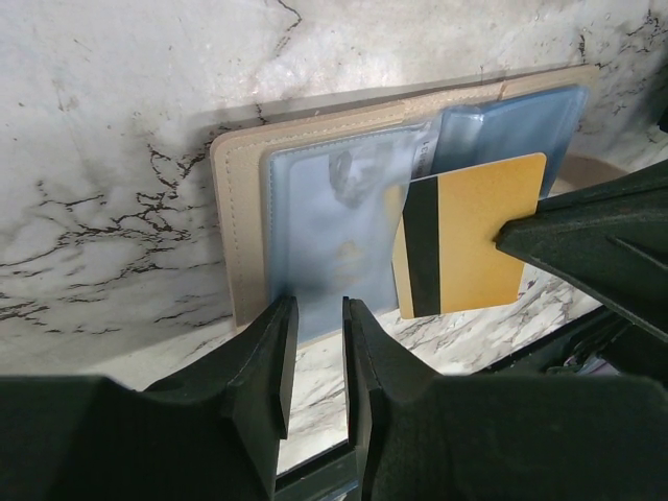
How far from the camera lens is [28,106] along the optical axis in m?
0.081

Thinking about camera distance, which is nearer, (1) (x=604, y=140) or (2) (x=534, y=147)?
(2) (x=534, y=147)

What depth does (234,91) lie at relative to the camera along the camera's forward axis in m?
0.100

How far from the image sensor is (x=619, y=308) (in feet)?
0.499

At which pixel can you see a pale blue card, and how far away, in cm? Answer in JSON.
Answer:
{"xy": [334, 219], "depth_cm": 13.4}

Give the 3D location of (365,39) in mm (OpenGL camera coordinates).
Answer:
(8, 58, -109)

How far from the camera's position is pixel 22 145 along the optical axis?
3.32 inches

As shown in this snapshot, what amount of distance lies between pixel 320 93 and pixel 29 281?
0.090 m

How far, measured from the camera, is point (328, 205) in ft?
0.423

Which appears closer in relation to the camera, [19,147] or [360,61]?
[19,147]

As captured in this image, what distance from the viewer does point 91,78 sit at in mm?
84

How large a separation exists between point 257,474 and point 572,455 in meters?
0.070

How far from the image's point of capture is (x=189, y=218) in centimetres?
11.5

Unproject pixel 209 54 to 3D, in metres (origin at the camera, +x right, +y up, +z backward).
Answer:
(-0.029, 0.045, -0.092)

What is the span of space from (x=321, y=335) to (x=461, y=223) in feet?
0.246

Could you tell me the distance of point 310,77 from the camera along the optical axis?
4.24 inches

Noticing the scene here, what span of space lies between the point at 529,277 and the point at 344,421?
15.2 cm
